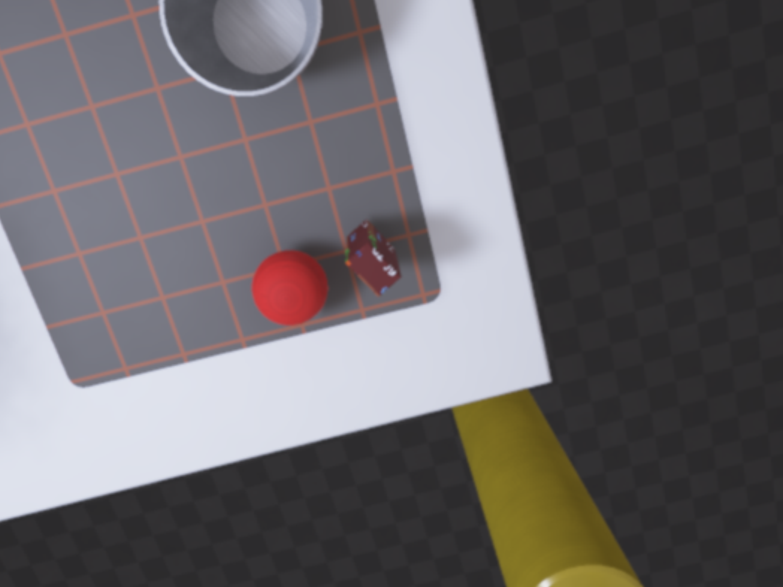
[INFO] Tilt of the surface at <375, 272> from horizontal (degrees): 0
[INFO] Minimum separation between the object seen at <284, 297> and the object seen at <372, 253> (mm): 20
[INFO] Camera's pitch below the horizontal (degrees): 72
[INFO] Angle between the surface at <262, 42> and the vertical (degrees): 90
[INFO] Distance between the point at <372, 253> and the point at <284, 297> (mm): 58
